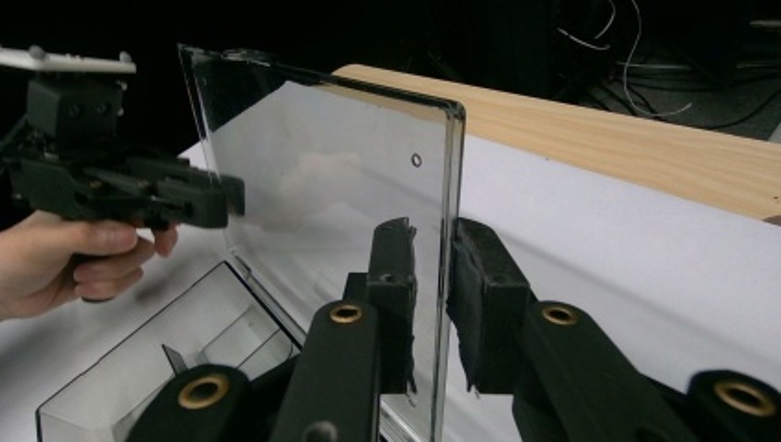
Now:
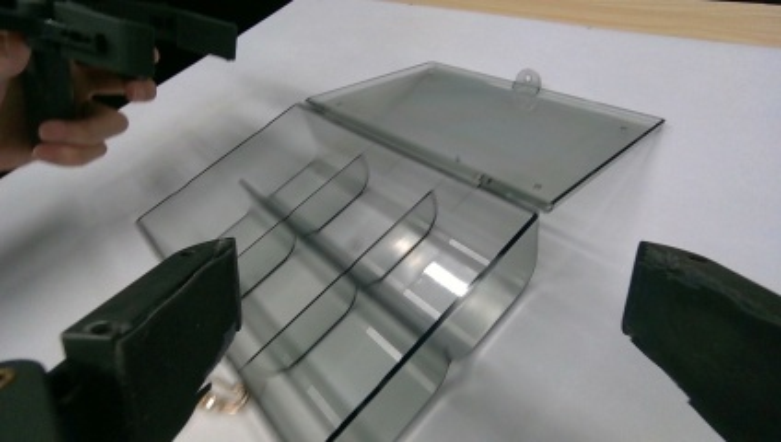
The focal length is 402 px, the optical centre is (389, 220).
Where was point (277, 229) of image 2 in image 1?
hidden
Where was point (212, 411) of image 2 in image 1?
out of view
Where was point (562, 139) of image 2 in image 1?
hidden
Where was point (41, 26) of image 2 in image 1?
moved
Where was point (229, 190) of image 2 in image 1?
[151, 355]
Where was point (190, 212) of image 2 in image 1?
[104, 386]
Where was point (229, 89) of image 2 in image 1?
hidden
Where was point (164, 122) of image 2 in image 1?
hidden
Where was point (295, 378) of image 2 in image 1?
out of view
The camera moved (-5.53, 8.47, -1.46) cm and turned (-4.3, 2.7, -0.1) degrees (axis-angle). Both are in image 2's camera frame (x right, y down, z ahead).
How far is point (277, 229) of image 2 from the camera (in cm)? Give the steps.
In image 1: hidden, so can't triangulate
Estimated depth: about 25.9 cm
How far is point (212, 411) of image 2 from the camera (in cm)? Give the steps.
In image 1: out of view, so can't triangulate
Estimated depth: about 18.9 cm
